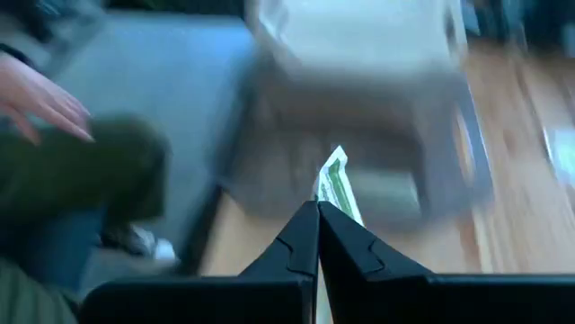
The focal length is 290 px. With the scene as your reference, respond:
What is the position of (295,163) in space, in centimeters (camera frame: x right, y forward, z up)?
(0.3, 30.2, 0.0)

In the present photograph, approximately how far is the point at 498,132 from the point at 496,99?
0.173 ft

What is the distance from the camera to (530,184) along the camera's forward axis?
0.283 m

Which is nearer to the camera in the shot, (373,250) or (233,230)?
(373,250)

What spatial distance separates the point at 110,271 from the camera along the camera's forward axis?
0.253 metres

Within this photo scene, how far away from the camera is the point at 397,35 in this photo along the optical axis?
34.7 centimetres

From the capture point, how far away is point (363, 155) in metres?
0.304

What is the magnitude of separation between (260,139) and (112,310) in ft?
0.935

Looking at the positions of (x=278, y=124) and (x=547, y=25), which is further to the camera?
(x=547, y=25)

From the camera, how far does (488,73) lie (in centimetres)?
37.0

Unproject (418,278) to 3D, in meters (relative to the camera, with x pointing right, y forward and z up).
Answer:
(0.017, 0.039, -0.016)

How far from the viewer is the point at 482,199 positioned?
27.7 cm

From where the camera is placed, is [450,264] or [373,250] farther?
[450,264]

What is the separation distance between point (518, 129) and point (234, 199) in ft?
1.047

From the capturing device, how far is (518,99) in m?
0.345

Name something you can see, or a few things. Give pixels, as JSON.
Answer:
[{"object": "narrow green-and-white bandage strip", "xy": [335, 187]}]

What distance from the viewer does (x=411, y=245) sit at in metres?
0.256

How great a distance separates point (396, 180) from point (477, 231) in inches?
3.25
